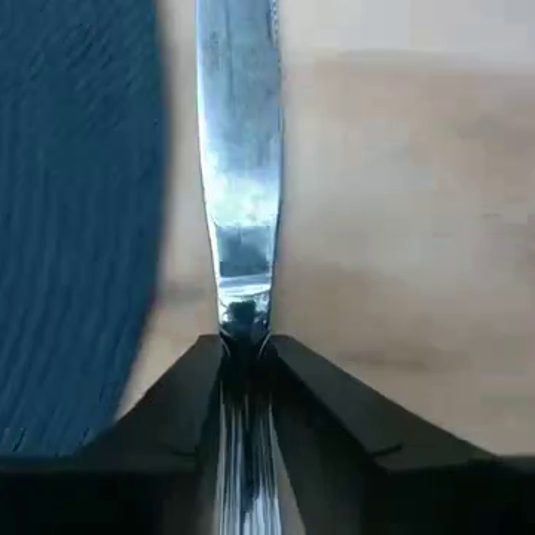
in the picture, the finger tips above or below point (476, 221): below
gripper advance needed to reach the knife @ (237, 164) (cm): 1.7
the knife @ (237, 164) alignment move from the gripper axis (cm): left by 0.1; up by 4.0
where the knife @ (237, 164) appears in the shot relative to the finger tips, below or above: above
